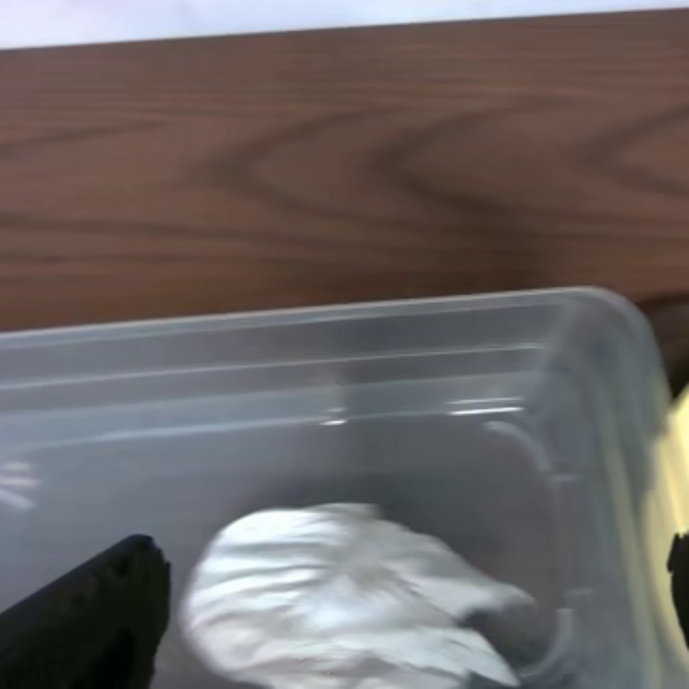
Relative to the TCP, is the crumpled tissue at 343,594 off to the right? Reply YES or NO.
NO
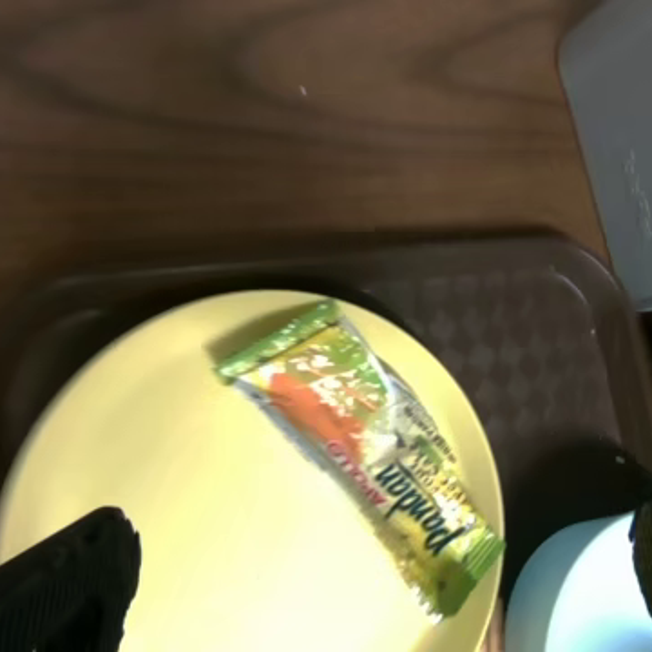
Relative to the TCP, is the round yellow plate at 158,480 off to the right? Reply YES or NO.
NO
